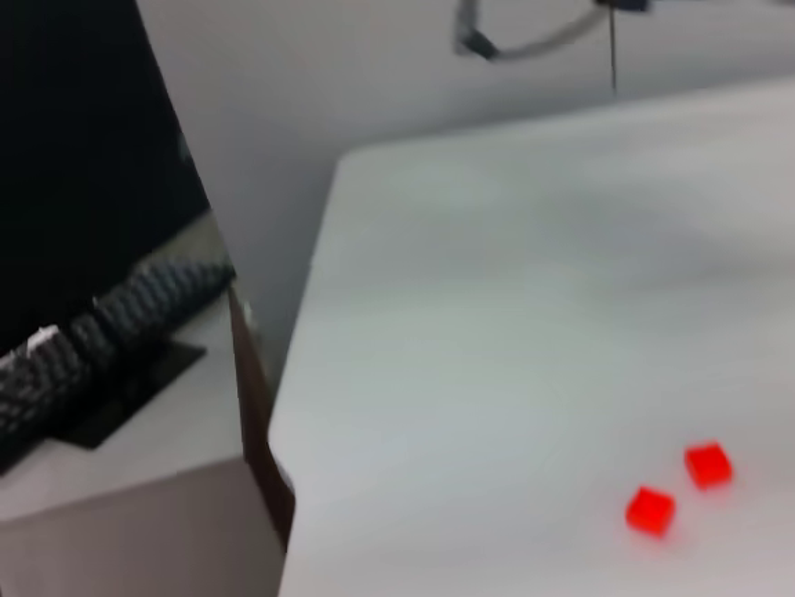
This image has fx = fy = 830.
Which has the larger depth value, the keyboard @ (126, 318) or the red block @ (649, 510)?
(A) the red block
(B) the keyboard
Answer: B
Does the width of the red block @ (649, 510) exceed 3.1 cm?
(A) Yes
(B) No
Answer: B
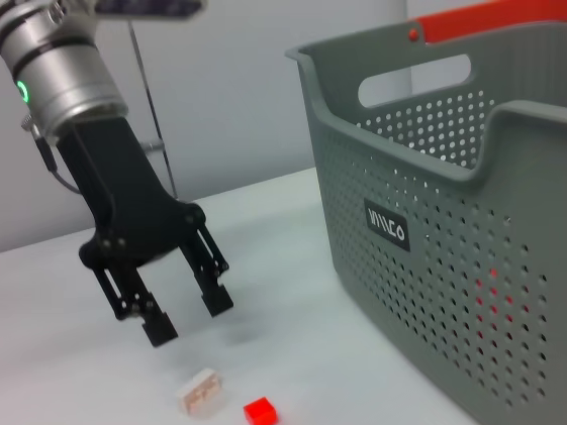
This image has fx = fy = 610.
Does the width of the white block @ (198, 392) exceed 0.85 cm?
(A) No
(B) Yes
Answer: B
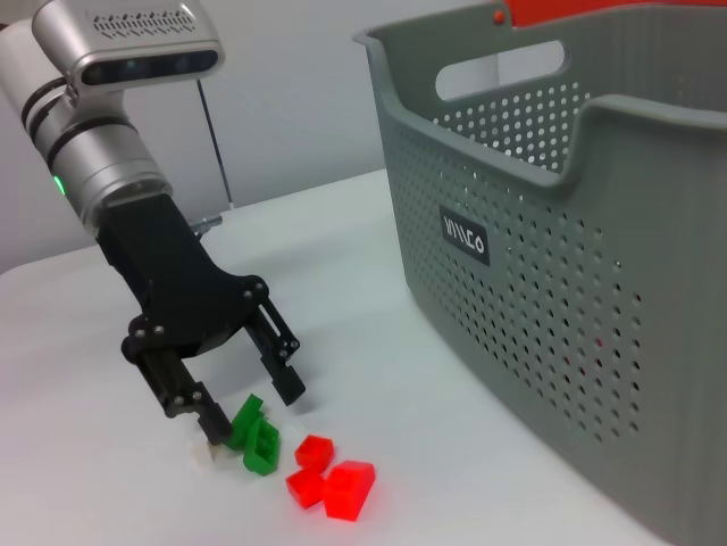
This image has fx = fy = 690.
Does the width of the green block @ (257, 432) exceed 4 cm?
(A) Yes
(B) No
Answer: B
